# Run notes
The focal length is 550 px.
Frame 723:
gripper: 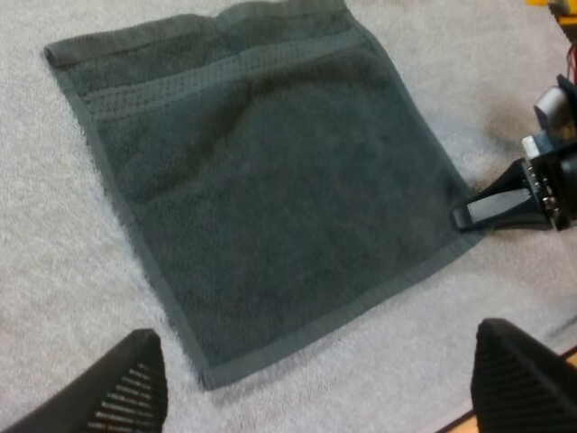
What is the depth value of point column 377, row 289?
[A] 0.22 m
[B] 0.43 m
B
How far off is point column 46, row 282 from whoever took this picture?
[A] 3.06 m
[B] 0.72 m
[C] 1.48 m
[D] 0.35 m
D
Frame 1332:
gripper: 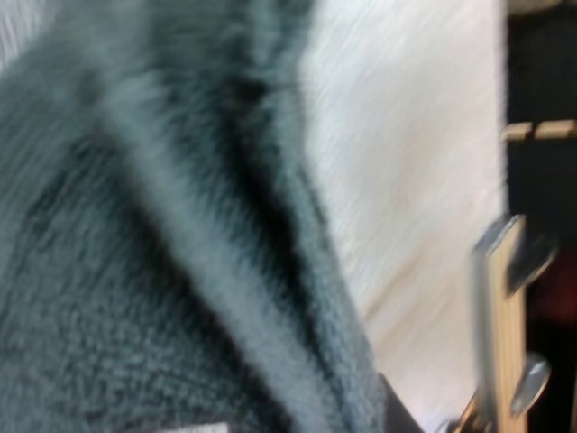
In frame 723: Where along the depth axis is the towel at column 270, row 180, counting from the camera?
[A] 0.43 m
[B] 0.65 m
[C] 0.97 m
A
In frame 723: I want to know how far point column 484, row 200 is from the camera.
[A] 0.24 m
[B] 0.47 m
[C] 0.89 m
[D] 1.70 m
B
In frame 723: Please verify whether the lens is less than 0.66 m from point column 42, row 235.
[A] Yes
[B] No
A
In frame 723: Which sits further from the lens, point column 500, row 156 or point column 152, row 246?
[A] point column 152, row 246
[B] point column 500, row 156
B
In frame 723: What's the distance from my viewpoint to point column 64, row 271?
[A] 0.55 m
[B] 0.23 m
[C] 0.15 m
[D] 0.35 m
D
